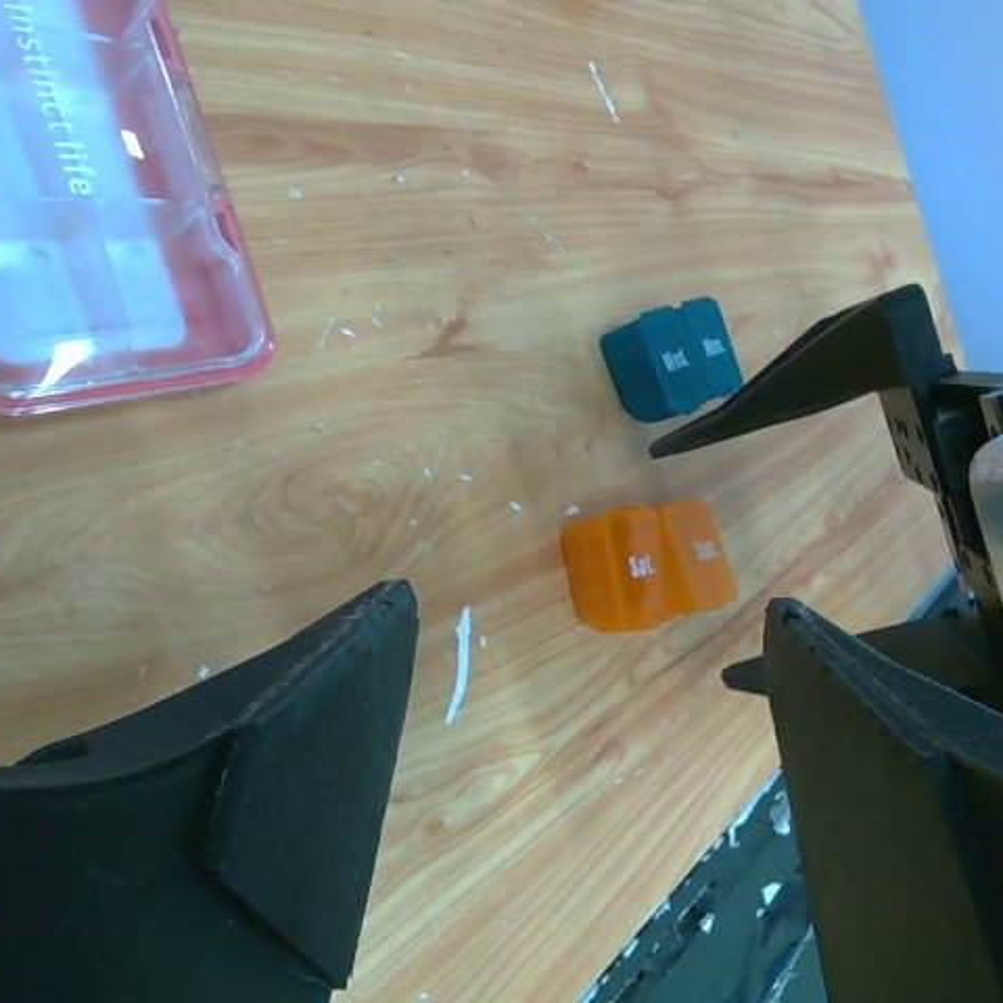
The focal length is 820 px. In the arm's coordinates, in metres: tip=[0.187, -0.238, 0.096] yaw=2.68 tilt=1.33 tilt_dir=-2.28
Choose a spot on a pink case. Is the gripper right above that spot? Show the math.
Pink case: at (78, 266)
Going straight down, the gripper lands at: (334, 660)
Offset right in the image ≈ -0.079 m
Offset up in the image ≈ 0.071 m
Image right, in the arm's axes = (cos(yaw), sin(yaw)) = (cos(2.68), sin(2.68)) = (-0.895, 0.445)
Image up, in the arm's axes = (-sin(yaw), cos(yaw)) = (-0.445, -0.895)
Move = offset right · image right + offset up · image up = -0.079 · (-0.895, 0.445) + 0.071 · (-0.445, -0.895) = (0.039, -0.099) m
New position = tip + move = (0.187, -0.238) + (0.039, -0.099) = (0.226, -0.337) m
Distance to move = √(0.039² + (-0.099)²) = 0.106 m
Lined up (within 0.02 m)? 0.106 ≥ 0.02, so no
